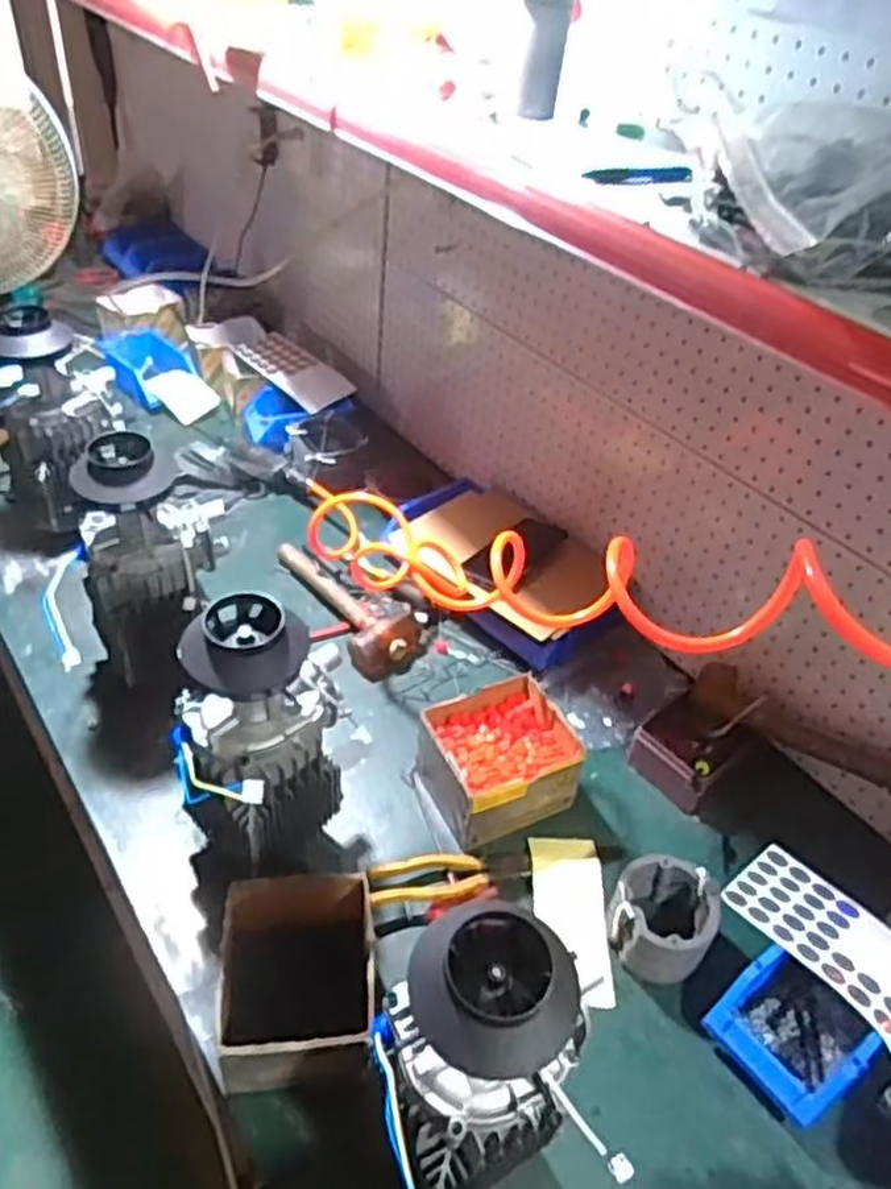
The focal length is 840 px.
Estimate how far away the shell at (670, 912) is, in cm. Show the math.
Edge pixels: (663, 854), (663, 986)
Real span across the view ≈ 13.5 cm
Span in the image = 986 - 854 = 132 px
Depth = focal length · real span / span in the image = 840 · 13.5 / 132 = 85.9 cm
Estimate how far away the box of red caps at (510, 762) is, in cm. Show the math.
Edge pixels: (425, 789), (569, 723)
Real span across the view ≈ 18.5 cm
Span in the image = √((569 - 425)² + (789 - 723)²) = 158 px
Depth = focal length · real span / span in the image = 840 · 18.5 / 158 = 98.4 cm
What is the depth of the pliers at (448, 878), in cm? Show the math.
Edge pixels: (369, 887), (530, 867)
Real span across the view ≈ 17.6 cm
Span in the image = √((530 - 369)² + (887 - 867)²) = 162 px
Depth = focal length · real span / span in the image = 840 · 17.6 / 162 = 91.3 cm
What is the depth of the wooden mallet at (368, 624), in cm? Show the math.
Edge pixels: (287, 543), (385, 680)
Real span across the view ≈ 24.2 cm
Span in the image = √((385 - 287)² + (680 - 543)²) = 168 px
Depth = focal length · real span / span in the image = 840 · 24.2 / 168 = 121.0 cm
